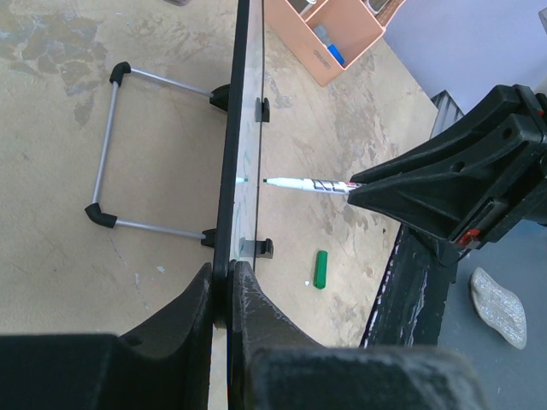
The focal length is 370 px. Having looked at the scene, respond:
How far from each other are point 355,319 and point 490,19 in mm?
588

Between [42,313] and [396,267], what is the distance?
414 millimetres

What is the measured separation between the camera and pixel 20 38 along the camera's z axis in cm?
29.2

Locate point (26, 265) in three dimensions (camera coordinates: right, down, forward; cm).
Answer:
(-17.5, 4.3, 24.6)

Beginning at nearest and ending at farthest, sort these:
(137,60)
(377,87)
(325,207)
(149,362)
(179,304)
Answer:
(149,362) < (179,304) < (137,60) < (325,207) < (377,87)

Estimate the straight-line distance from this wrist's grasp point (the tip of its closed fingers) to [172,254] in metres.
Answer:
0.183

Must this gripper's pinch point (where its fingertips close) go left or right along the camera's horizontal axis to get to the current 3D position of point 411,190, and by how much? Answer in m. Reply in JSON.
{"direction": "right", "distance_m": 0.118}

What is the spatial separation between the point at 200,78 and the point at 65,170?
18.3 cm

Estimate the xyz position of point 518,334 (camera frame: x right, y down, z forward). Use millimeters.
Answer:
(381, 202, 593)

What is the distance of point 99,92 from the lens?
32.1 centimetres

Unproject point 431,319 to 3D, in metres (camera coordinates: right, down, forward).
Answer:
(0.209, 0.153, 0.500)

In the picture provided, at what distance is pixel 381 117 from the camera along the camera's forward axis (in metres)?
0.610

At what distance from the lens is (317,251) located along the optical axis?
16.73 inches

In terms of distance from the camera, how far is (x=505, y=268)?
2.240 feet

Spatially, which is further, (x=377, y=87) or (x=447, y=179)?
(x=377, y=87)

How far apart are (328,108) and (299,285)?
0.866ft

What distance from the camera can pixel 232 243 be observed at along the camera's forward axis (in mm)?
139

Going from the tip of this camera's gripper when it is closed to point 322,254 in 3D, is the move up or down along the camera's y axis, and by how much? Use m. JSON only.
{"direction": "down", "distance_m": 0.029}

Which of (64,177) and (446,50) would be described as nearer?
(64,177)

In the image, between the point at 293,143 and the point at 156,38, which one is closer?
the point at 156,38

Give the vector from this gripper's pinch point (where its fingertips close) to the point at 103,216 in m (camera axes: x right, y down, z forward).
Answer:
(-0.117, -0.017, 0.137)

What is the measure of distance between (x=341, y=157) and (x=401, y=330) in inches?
9.23

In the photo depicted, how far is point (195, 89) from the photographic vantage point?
1.269ft

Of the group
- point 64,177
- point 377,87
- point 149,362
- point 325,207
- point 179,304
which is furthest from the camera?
point 377,87

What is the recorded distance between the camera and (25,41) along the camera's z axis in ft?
0.963

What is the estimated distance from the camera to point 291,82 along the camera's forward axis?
0.495 meters

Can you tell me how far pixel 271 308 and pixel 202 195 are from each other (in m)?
0.267
